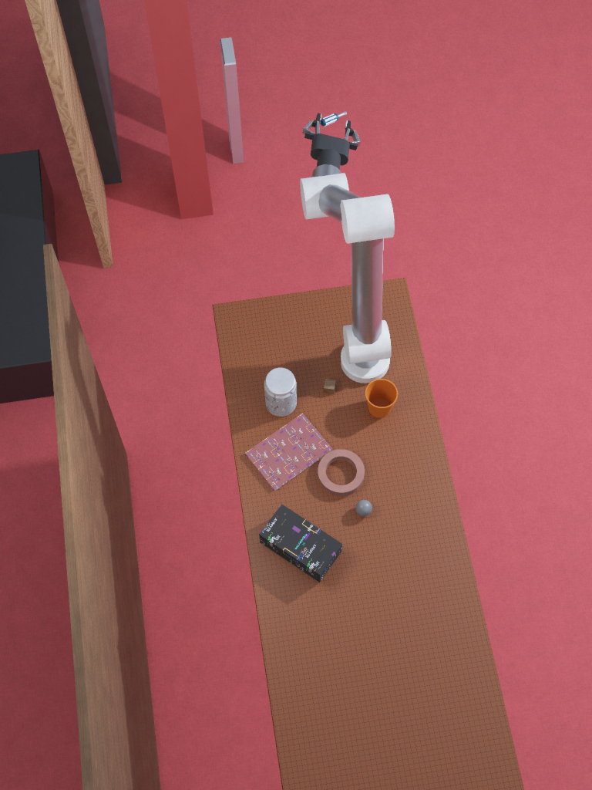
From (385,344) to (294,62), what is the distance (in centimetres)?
213.0

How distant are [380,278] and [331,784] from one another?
113.8 centimetres

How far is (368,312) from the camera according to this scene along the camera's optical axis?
274.6 cm

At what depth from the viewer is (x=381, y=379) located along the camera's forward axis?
112.73 inches

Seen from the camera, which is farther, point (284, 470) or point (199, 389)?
point (199, 389)

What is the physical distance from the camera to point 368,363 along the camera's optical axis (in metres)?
2.91

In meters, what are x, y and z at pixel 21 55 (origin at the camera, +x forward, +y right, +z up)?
(4.616, -1.096, 1.354)

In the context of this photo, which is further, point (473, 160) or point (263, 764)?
point (473, 160)

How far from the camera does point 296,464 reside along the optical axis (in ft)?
9.33

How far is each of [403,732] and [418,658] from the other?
0.17 metres

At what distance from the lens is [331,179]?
2.69m

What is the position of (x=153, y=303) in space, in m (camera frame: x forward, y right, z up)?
(4.114, -0.508, 0.325)

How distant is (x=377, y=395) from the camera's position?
2.92 m

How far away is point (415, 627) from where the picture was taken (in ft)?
8.78

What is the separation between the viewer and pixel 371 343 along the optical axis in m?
2.83

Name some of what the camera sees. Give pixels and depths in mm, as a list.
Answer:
- box [301, 543]: 2704 mm
- cup [381, 396]: 2924 mm

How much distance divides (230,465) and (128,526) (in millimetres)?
447

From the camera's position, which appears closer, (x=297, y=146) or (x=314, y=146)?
(x=314, y=146)
